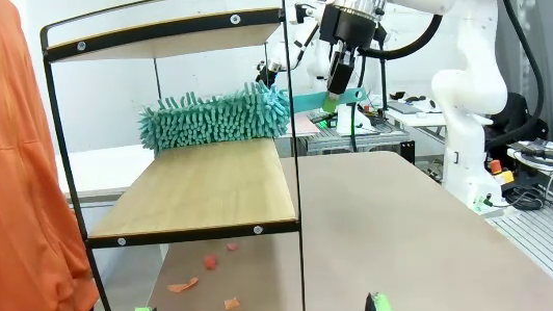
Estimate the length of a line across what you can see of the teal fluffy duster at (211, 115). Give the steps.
Real size ≈ 26.9 cm
Endpoints: (140, 125), (289, 106)
Size in pixels = √((289 − 140)² + (125 − 106)²) = 150 px
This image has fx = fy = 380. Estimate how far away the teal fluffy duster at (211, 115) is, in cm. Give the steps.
Depth = focal length × real size / size in pixels = 380 × 26.9 / 150 = 68.1 cm
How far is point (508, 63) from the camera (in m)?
2.891
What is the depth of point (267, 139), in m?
0.648
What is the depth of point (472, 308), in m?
0.396
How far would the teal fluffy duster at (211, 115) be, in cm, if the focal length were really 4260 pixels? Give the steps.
Depth = focal length × real size / size in pixels = 4260 × 26.9 / 150 = 764.0 cm
